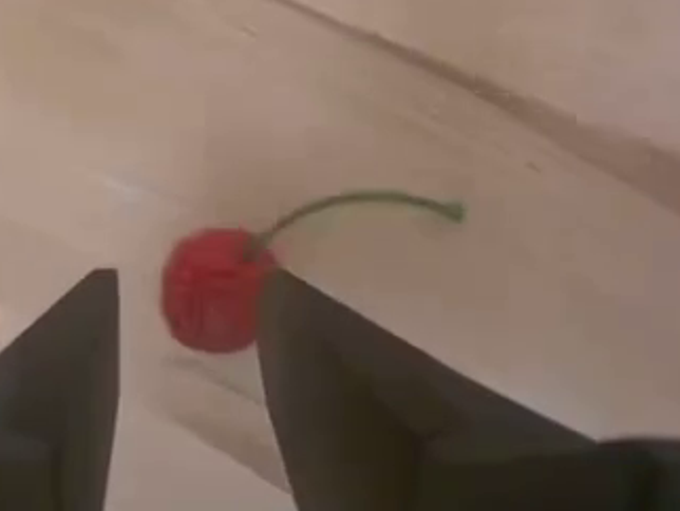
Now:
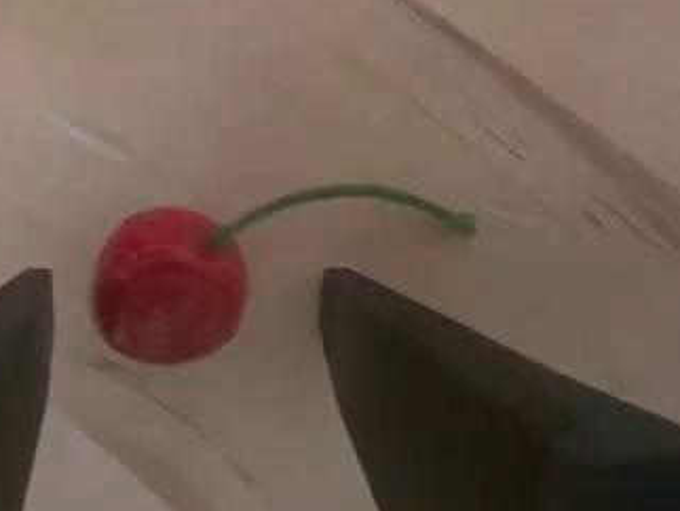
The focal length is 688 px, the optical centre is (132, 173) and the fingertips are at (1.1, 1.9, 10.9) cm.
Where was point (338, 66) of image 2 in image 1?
[317, 96]
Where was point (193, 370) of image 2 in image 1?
[246, 353]
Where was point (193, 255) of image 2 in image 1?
[235, 263]
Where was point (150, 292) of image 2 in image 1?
[205, 297]
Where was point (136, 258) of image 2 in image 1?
[190, 271]
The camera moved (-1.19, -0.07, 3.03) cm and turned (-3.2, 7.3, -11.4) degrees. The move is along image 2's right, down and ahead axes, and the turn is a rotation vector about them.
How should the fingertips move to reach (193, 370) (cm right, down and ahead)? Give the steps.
Same point in image 1: (246, 353)
Lens distortion: small
With the camera's turn undone = (246, 353) rotated by (3.2, -7.3, 11.4) degrees = (124, 321)
Disparity in x = 124 - 193 = -69 px
Pixels from centre = 124 - 132 = -8 px
Depth = (focal length * move right - pixels from centre * move ahead) / disparity = (688 * (-1.19) - (-8) * 3.03) / (-69) = (-818.72 - (-24.24)) / (-69) = -794.48 / (-69) = 11.5 cm
Right of the camera = (x - centre x) * depth / focal length = (193 - 132) * 11.5 / 688 = 1.0 cm
Down from the camera = (y - centre y) * depth / focal length = (370 - 173) * 11.5 / 688 = 3.3 cm
From the fingertips = (right, down, depth) - fingertips = (1.0, 3.3, 11.5) - (1.1, 1.9, 10.9) = (-0.1, 1.4, 0.6) cm
Would closing now pinch that exact spot? maybe
